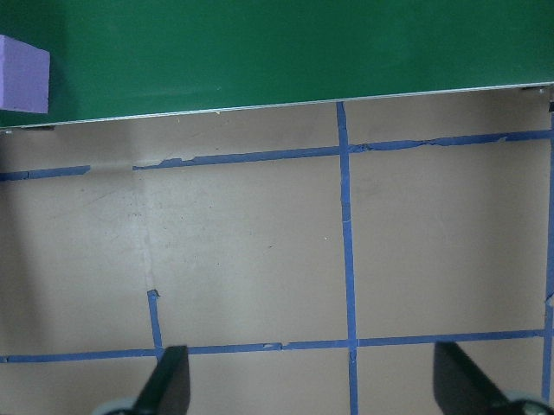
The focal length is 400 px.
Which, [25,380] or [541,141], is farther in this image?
[25,380]

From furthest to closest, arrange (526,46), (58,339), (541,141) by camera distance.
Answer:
(58,339)
(541,141)
(526,46)

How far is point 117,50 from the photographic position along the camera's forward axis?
0.382m

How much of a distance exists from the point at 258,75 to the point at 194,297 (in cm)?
28.3

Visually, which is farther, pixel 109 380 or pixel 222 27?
pixel 109 380

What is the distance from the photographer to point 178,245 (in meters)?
0.494

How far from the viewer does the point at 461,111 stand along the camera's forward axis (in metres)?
0.454

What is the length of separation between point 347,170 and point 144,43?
0.830 feet

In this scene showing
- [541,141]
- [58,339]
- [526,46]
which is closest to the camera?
[526,46]

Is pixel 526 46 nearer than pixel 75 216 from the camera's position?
Yes

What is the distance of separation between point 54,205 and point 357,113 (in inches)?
15.07

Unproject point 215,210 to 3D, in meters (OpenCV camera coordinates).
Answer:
(-0.078, 0.004, 0.485)

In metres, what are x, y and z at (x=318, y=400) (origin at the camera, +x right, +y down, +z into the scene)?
(0.049, 0.252, 0.519)

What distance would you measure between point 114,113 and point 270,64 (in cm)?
15.9

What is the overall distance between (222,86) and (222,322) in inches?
11.49

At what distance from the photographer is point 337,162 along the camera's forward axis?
46.9cm

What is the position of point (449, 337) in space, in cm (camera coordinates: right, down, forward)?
(21.0, 16.3, 49.7)

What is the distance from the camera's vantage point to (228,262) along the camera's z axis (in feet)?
1.622

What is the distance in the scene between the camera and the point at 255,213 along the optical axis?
483 millimetres

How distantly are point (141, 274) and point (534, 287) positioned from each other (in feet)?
1.582

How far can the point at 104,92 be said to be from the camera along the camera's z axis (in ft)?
1.273

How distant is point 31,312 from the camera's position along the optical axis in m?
0.516

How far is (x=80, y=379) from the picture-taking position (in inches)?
20.83
